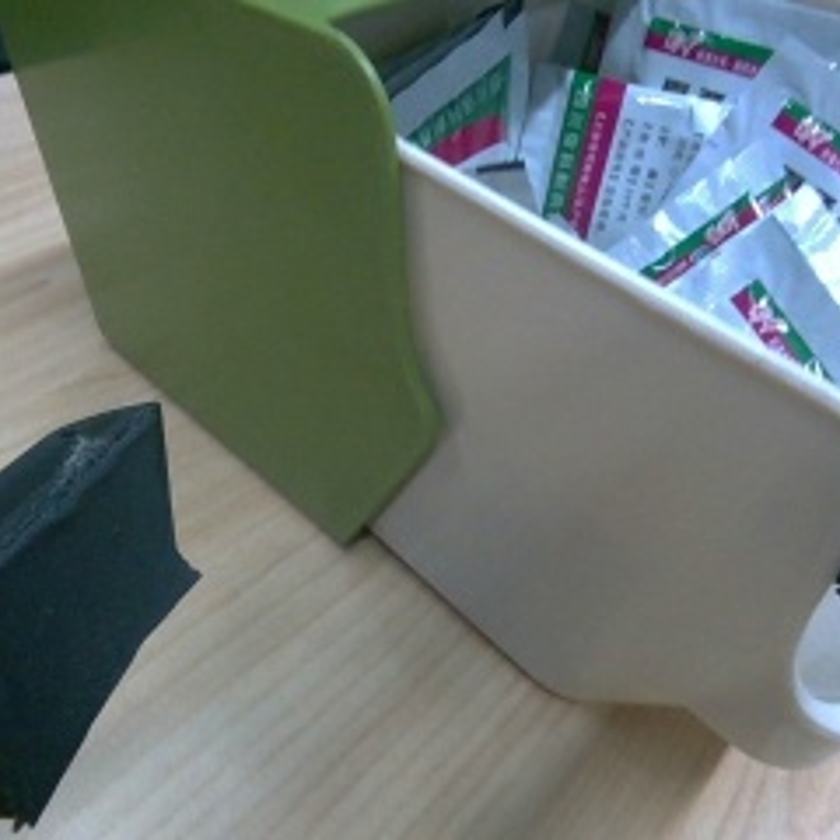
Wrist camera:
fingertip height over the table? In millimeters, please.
I'd estimate 82 millimeters.

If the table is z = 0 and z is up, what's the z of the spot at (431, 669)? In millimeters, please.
Its height is 0 millimeters.

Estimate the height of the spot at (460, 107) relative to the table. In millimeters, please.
It's 97 millimeters up.

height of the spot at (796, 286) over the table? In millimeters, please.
Its height is 75 millimeters.

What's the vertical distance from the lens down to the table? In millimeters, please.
The camera is at 168 millimeters.

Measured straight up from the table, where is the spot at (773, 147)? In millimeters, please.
Its height is 91 millimeters.

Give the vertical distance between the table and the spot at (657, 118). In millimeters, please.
It's 90 millimeters up.

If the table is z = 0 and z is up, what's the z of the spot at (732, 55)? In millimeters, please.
It's 101 millimeters up.

